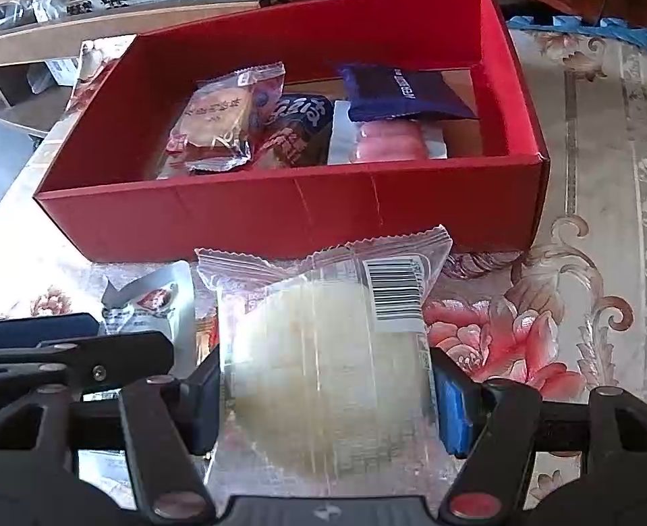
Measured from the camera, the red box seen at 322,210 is 249mm away.
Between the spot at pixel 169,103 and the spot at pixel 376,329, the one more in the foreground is the spot at pixel 376,329.
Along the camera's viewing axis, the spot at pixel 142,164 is 366mm out.
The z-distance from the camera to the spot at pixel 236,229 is 269mm.
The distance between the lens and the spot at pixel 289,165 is 297mm.
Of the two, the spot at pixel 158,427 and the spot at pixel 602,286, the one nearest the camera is the spot at pixel 158,427.
